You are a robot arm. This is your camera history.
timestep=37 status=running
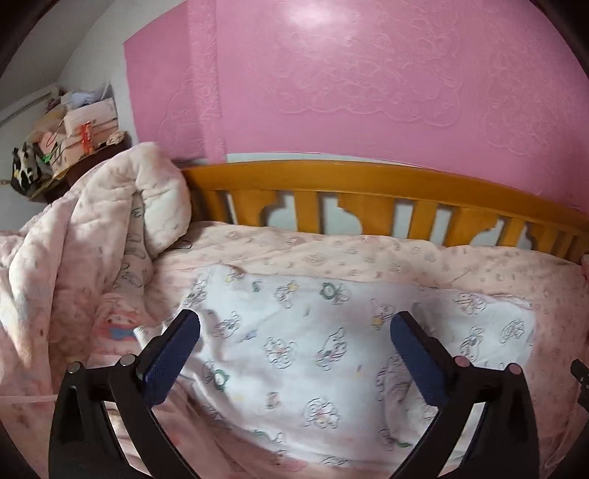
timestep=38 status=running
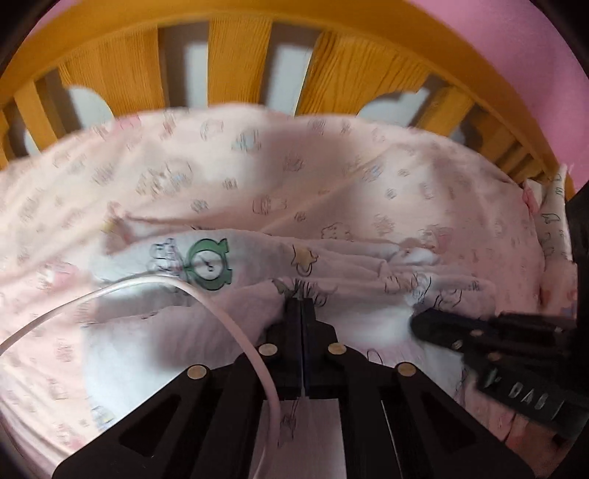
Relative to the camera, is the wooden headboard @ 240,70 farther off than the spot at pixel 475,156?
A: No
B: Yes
A
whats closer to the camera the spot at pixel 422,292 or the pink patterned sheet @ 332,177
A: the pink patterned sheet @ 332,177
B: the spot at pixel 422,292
B
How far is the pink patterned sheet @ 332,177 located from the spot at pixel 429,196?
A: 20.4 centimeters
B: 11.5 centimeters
B
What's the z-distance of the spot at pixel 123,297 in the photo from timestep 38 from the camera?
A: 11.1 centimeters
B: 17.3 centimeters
A
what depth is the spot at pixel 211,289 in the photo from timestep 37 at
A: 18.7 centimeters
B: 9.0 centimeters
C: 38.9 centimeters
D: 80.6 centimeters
C
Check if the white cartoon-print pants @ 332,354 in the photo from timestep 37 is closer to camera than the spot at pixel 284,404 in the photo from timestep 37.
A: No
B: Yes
A
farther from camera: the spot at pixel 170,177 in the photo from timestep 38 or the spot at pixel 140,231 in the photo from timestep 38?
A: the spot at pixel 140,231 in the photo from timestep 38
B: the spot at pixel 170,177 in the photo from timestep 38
B
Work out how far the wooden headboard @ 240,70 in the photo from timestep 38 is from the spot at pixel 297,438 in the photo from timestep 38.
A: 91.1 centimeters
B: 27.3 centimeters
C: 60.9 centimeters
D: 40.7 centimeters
B
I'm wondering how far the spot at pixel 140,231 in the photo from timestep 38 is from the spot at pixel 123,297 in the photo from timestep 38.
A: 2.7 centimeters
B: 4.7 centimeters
B
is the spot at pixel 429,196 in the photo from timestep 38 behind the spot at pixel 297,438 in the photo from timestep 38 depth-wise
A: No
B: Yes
B
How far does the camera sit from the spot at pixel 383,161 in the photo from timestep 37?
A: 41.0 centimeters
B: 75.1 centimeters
A
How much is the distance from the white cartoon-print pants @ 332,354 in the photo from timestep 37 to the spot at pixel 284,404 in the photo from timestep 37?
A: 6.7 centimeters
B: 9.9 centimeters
B
